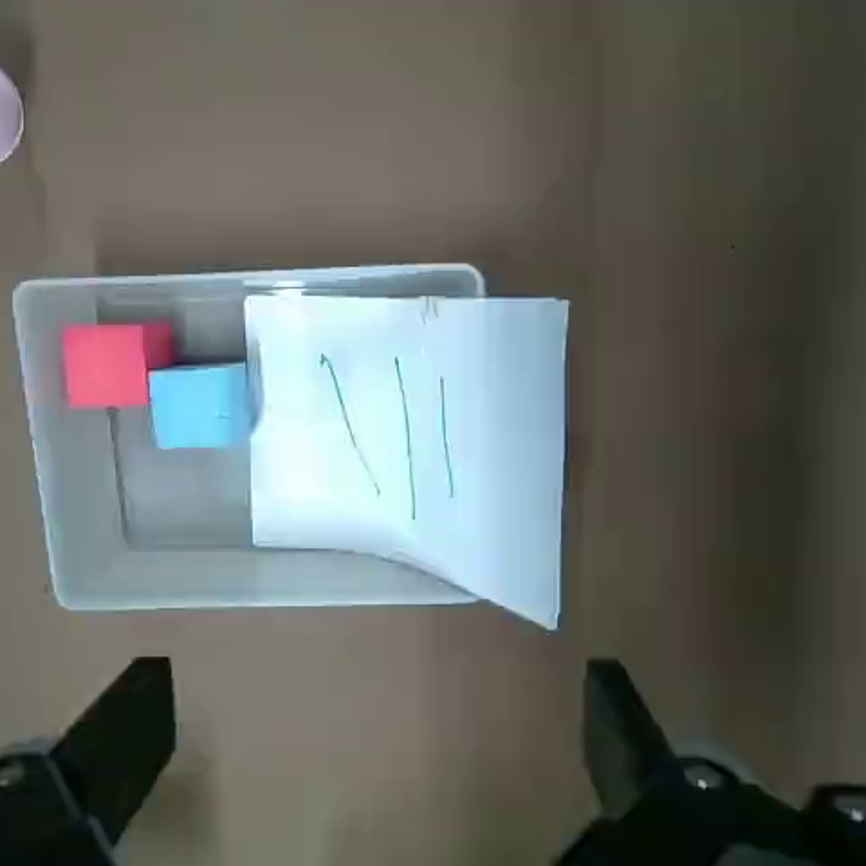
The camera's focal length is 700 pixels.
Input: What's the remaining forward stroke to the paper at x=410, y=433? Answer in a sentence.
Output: Counting only the direction the gripper points, the paper at x=410, y=433 is ahead of the jaw tips by 428 mm.
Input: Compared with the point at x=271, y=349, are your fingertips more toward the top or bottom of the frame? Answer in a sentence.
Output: The fingertips are closer to the bottom edge than the point at x=271, y=349.
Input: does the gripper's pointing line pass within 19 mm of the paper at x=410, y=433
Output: Yes.
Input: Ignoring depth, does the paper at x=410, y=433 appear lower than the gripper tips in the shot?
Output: No.
